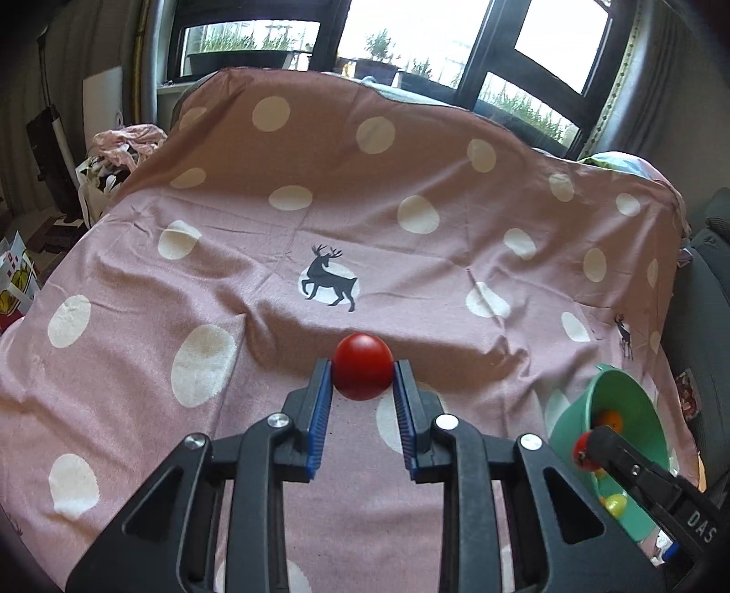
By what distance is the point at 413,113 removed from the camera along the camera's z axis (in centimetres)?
40.7

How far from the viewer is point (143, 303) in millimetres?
215

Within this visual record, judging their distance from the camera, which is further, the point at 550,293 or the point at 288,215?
the point at 550,293

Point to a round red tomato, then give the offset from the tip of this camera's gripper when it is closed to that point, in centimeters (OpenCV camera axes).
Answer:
(363, 372), offset (-0.1, -0.5, -2.1)

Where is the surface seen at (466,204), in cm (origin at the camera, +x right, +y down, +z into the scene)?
(16.7, -15.6, 42.4)

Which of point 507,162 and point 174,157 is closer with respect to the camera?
point 174,157

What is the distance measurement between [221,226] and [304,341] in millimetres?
211

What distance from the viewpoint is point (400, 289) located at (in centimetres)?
32.1

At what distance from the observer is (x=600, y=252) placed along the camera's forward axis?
0.418m

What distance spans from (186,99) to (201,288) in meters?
0.399

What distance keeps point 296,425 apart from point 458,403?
0.204 m

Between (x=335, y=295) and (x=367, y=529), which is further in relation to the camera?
(x=335, y=295)

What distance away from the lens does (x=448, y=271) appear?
1.190ft

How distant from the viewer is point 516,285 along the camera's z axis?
382 mm

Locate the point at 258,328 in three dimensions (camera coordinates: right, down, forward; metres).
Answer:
(-0.087, 0.024, 0.215)

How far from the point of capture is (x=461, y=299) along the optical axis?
33.2 centimetres

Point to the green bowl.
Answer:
(629, 402)

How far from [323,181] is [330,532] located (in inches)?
17.84

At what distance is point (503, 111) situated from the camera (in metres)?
0.945
